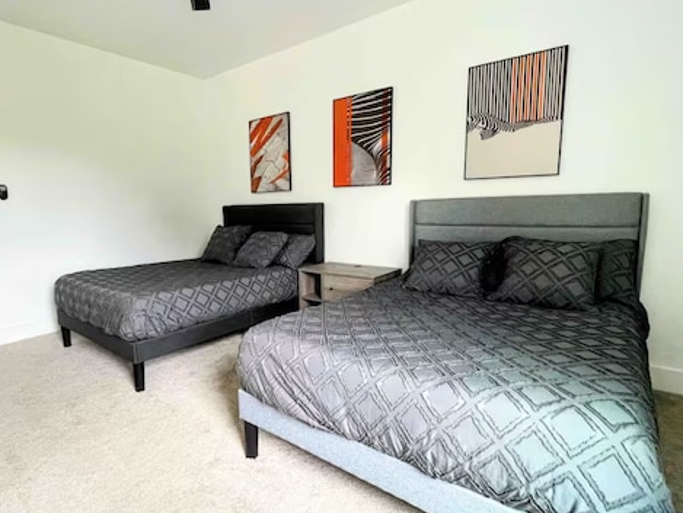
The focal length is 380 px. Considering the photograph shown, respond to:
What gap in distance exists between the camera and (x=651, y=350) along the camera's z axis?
2.53m

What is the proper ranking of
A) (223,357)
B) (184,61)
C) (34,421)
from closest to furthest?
(34,421) < (223,357) < (184,61)

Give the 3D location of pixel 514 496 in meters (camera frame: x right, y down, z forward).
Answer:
(0.47, 0.66, 1.10)

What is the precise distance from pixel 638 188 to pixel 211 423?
9.20 feet

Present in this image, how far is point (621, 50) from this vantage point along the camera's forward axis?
2396 mm

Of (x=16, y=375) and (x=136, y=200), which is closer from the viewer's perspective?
(x=16, y=375)

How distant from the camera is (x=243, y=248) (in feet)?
12.0

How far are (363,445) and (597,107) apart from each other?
95.4 inches

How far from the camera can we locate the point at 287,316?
6.27 feet

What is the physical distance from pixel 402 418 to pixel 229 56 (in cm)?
394

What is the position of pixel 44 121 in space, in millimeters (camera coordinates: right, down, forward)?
(-2721, -1228, 3219)

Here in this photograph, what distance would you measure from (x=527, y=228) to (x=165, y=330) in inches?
99.2

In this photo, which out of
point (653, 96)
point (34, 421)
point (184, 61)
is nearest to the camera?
point (34, 421)

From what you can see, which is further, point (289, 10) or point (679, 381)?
point (289, 10)

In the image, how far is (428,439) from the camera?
121cm

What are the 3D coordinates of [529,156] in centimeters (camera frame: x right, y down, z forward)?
(123, -67, 268)

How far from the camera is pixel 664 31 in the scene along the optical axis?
229 cm

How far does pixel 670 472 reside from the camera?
1.78 metres

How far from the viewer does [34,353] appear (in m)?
2.88

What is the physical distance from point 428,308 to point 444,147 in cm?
146

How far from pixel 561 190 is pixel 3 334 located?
4.55m

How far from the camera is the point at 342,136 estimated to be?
3511mm

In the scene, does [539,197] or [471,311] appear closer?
[471,311]
